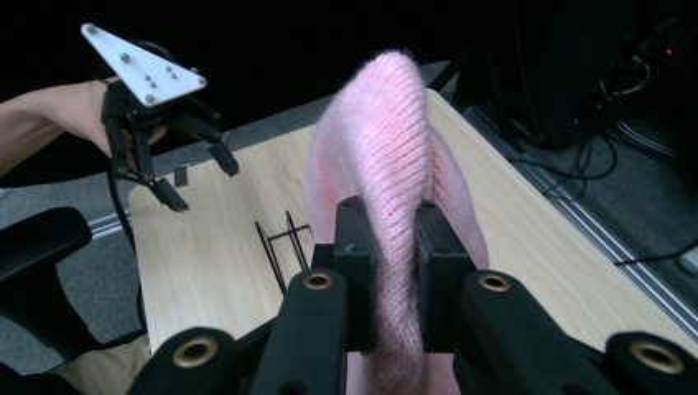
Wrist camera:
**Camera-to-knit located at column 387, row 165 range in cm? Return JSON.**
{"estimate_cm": 9.4}

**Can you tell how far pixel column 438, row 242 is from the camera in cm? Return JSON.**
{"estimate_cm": 8.0}

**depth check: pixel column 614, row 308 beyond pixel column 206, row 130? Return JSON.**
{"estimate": true}

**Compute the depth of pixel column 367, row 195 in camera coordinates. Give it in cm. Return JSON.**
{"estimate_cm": 9.5}

